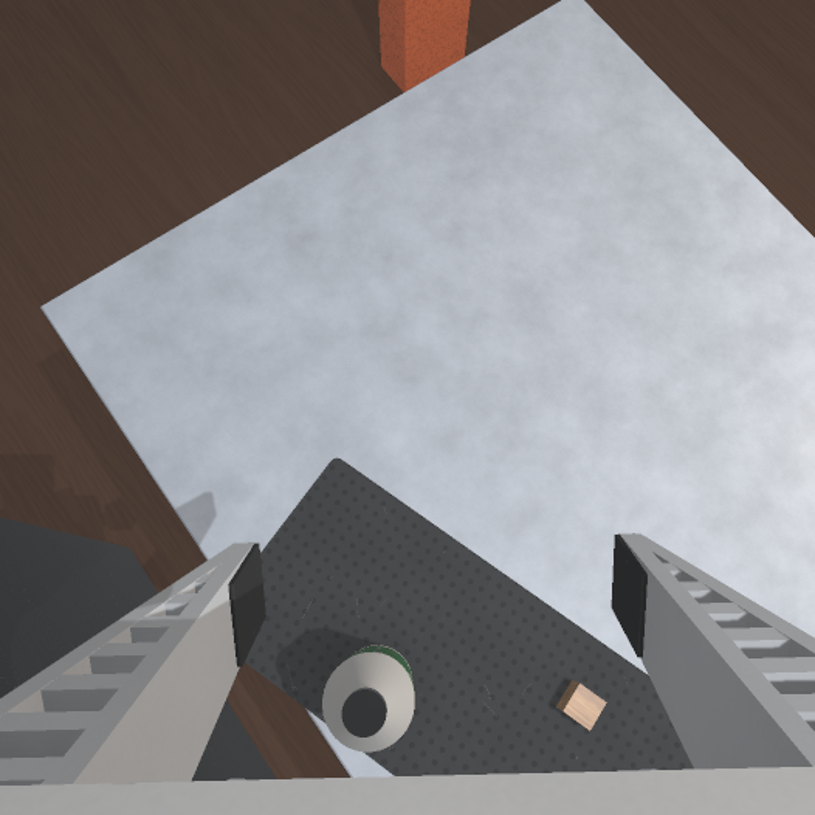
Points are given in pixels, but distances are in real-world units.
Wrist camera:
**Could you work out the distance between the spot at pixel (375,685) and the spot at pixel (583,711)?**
9.2in.

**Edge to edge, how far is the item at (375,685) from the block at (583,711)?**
5.4in.

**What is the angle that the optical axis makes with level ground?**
73°.

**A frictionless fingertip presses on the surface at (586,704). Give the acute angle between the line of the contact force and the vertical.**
0°.

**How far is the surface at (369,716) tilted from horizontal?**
0°.

